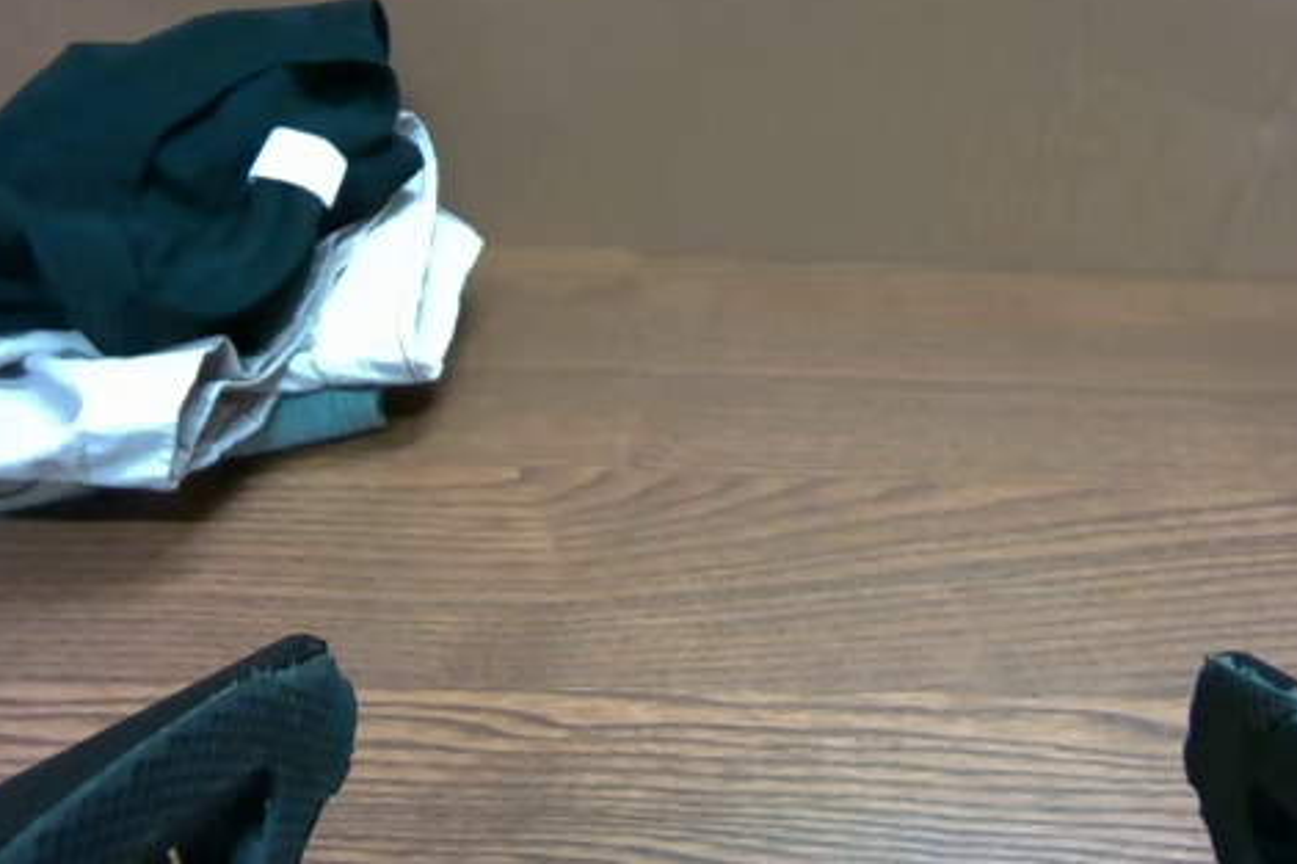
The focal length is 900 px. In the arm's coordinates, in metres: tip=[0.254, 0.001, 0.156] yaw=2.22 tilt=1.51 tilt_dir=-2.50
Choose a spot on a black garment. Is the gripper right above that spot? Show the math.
Black garment: pixel (84, 219)
Spot straight below the gripper: below the picture
Error right in the picture ≈ -0.241 m
Error up in the picture ≈ 0.235 m
Picture right, in the arm's axes = (cos(yaw), sin(yaw)) = (cos(2.22), sin(2.22)) = (-0.605, 0.797)
Picture up, in the arm's axes = (-sin(yaw), cos(yaw)) = (-0.797, -0.605)
Move = error right × picture right + error up × picture up = -0.241 × (-0.605, 0.797) + 0.235 × (-0.797, -0.605) = (-0.041, -0.334) m
New position = tip + move = (0.254, 0.001) + (-0.041, -0.334) = (0.213, -0.333) m
Distance to move = √((-0.041)² + (-0.334)²) = 0.337 m
Lined up (within 0.02 m)? 0.337 ≥ 0.02, so no
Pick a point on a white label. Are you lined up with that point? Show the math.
White label: pixel (299, 161)
Spot straight below the gripper: below the picture
Error right in the picture ≈ -0.190 m
Error up in the picture ≈ 0.295 m
Picture right, in the arm's axes = (cos(yaw), sin(yaw)) = (cos(2.22), sin(2.22)) = (-0.605, 0.797)
Picture up, in the arm's axes = (-sin(yaw), cos(yaw)) = (-0.797, -0.605)
Move = error right × picture right + error up × picture up = -0.190 × (-0.605, 0.797) + 0.295 × (-0.797, -0.605) = (-0.120, -0.330) m
New position = tip + move = (0.254, 0.001) + (-0.120, -0.330) = (0.134, -0.329) m
Distance to move = √((-0.120)² + (-0.330)²) = 0.351 m
Lined up (within 0.02 m)? 0.351 ≥ 0.02, so no
